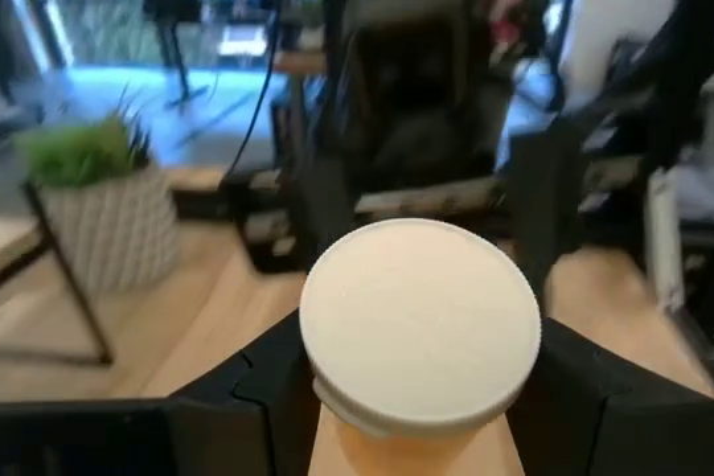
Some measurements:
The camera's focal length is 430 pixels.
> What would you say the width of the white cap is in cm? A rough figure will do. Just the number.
4
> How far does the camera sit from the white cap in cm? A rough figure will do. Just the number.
8
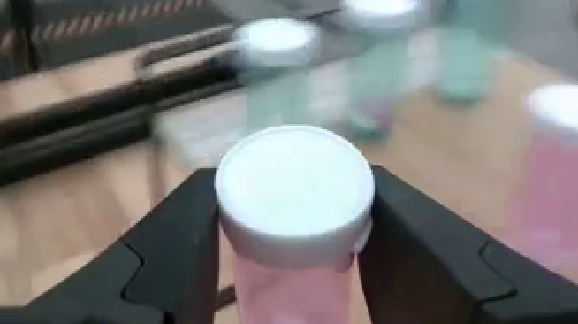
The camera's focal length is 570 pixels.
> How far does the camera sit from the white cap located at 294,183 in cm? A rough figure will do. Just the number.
9
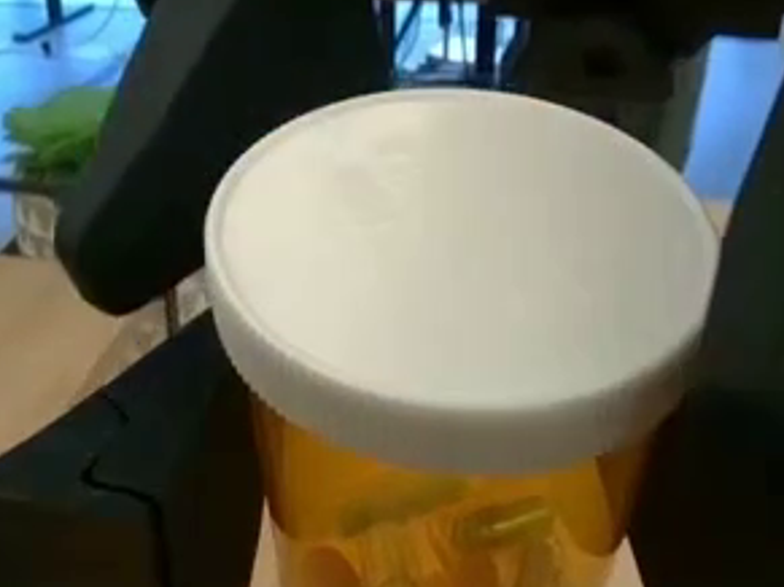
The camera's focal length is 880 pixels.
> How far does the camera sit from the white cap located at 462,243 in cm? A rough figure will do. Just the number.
7
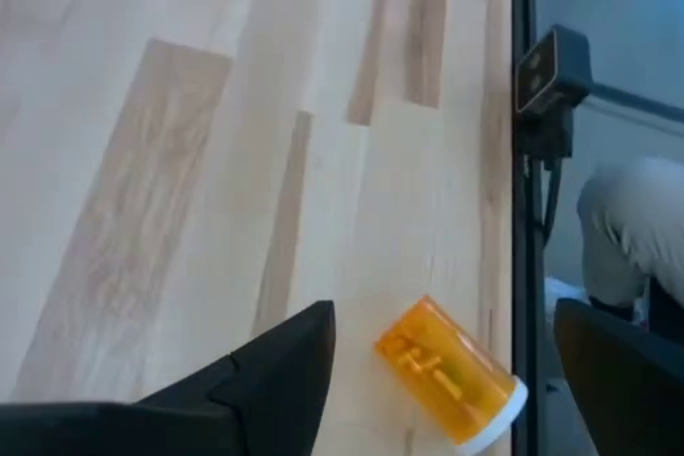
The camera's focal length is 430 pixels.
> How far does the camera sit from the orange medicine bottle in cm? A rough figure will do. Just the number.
19
